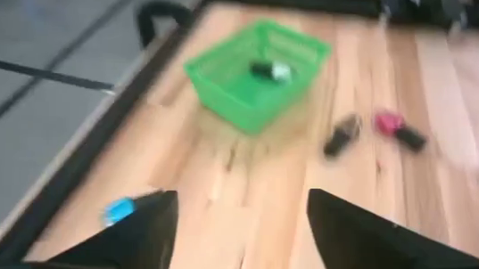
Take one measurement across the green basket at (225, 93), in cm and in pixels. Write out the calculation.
Real size ≈ 15.4 cm
Edge pixels: (210, 108), (298, 33)
Size in the image = √((298 − 210)² + (108 − 33)²) = 116 px
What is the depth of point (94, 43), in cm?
211.7
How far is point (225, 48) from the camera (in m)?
0.371
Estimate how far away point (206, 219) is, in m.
0.278
